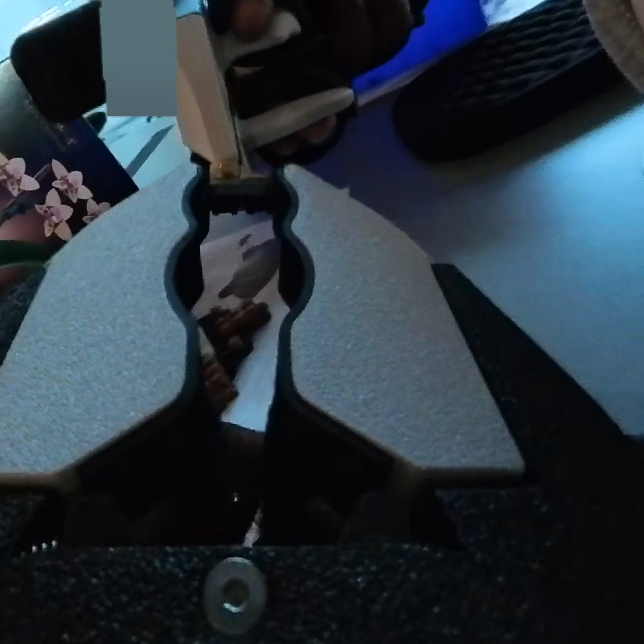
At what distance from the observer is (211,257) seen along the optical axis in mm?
398

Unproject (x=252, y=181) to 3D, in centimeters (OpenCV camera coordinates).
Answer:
(-1.6, -3.3, 12.4)

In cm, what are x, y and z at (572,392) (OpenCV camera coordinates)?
(3.1, 0.8, 8.1)

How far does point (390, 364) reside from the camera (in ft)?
0.268

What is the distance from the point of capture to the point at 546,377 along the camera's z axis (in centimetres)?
8.2

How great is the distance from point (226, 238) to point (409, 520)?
0.363 meters

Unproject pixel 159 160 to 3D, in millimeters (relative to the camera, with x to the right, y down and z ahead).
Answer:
(-213, -212, 682)

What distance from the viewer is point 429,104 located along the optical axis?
358 mm

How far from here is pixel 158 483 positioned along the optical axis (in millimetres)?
76

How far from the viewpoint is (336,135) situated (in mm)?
212

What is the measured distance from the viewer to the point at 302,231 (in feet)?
0.334

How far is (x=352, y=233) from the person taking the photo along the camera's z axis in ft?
0.336

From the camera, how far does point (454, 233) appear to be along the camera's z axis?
0.282 metres
